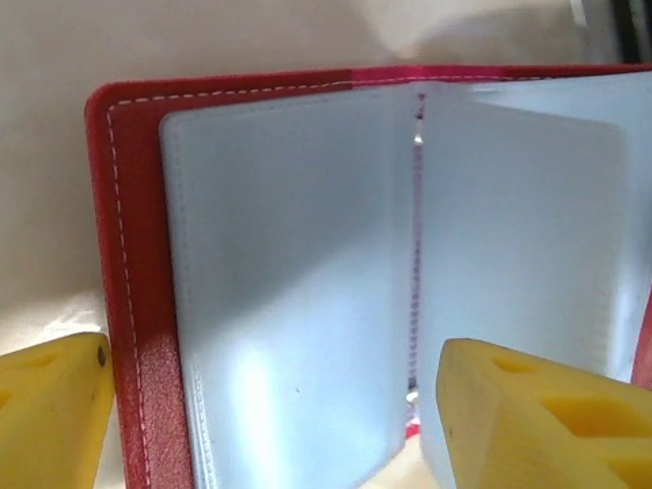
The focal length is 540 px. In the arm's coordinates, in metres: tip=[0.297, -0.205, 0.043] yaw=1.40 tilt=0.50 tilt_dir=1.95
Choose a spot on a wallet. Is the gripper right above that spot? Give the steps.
Wallet: at (306, 227)
Spot straight below the gripper: (254, 336)
Offset right in the picture ≈ 0.012 m
Offset up in the picture ≈ 0.020 m
Picture right, in the arm's axes = (cos(yaw), sin(yaw)) = (cos(1.40), sin(1.40)) = (0.170, 0.985)
Picture up, in the arm's axes = (-sin(yaw), cos(yaw)) = (-0.985, 0.170)
Move = offset right * picture right + offset up * picture up = 0.012 * (0.170, 0.985) + 0.020 * (-0.985, 0.170) = (-0.018, 0.015) m
Goal = tip + move = (0.297, -0.205) + (-0.018, 0.015) = (0.279, -0.190) m
Distance to move = sqrt((-0.018)^2 + 0.015^2) = 0.023 m
Lined up (within 0.02 m)? 0.023 >= 0.02, so no
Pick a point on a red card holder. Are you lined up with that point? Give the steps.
Red card holder: at (125, 112)
Spot straight below the gripper: (254, 336)
Offset right in the picture ≈ -0.022 m
Offset up in the picture ≈ 0.044 m
Picture right, in the arm's axes = (cos(yaw), sin(yaw)) = (cos(1.40), sin(1.40)) = (0.170, 0.985)
Picture up, in the arm's axes = (-sin(yaw), cos(yaw)) = (-0.985, 0.170)
Move = offset right * picture right + offset up * picture up = -0.022 * (0.170, 0.985) + 0.044 * (-0.985, 0.170) = (-0.047, -0.014) m
Goal = tip + move = (0.297, -0.205) + (-0.047, -0.014) = (0.250, -0.219) m
Distance to move = sqrt((-0.047)^2 + (-0.014)^2) = 0.049 m
Lined up (within 0.02 m)? 0.049 >= 0.02, so no
